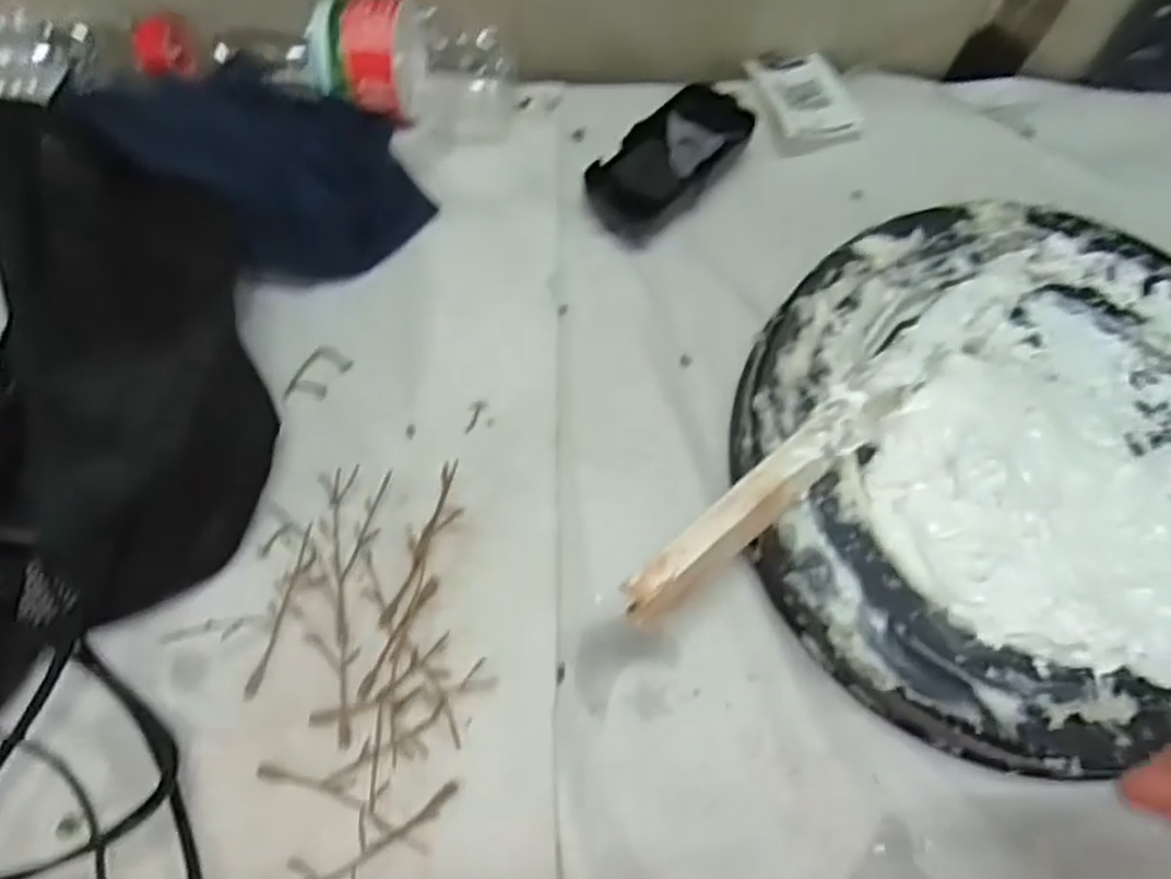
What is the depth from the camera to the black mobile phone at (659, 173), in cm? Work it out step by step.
Opposite edges: (601, 223), (737, 101)
Real size across the view ~ 10.7 cm
Apparent size = sqrt((737 - 601)**2 + (223 - 101)**2) = 183 px
Focal length ~ 780 px
Depth = focal length * real size / apparent size = 780 * 10.7 / 183 = 45.6 cm
